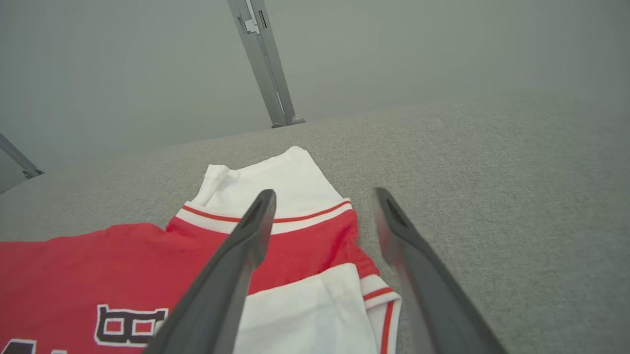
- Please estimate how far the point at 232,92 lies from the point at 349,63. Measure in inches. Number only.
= 12
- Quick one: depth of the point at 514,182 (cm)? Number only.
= 20
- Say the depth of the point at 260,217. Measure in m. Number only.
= 0.09
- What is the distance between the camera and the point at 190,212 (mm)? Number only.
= 219
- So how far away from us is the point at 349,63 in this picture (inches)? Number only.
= 23
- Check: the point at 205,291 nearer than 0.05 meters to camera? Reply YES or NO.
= NO
